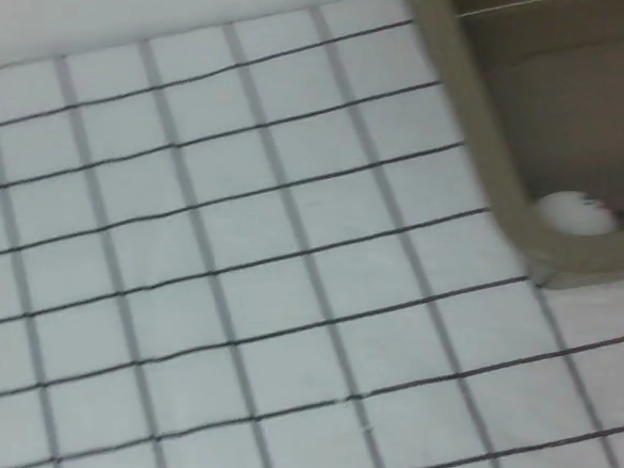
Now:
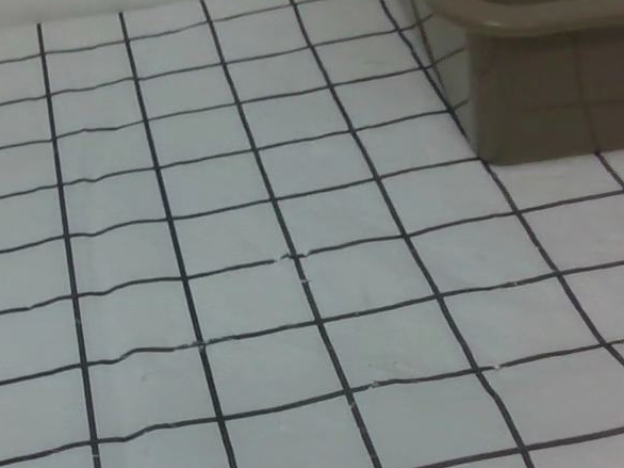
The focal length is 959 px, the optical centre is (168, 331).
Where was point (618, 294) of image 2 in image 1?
out of view
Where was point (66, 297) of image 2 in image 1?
[136, 450]
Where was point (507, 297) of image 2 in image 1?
[550, 464]
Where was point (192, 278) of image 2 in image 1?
[253, 428]
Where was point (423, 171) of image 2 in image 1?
[475, 292]
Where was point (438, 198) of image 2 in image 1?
[487, 331]
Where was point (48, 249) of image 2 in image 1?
[112, 386]
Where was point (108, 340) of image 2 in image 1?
out of view
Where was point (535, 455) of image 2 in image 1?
out of view
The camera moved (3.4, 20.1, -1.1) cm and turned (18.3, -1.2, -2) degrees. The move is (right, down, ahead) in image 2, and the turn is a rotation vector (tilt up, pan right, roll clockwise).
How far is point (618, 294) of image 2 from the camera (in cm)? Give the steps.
In image 1: out of view, so can't triangulate
Depth ≈ 37.4 cm
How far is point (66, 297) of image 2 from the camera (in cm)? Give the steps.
In image 1: (136, 450)
Lens distortion: small
Corrected for the turn = (136, 450) rotated by (-18.3, 1.2, 2) degrees = (144, 785)
Parallax in y = 785 − 297 = 488 px
Pixels from centre = 785 − 331 = 454 px
Depth = (focal length × move down − pixels from centre × move ahead) / parallax = (959 × 20.1 − 454 × (-1.1)) / 488 = (19275.9 − (-499.4)) / 488 = 19775.3 / 488 = 40.5 cm
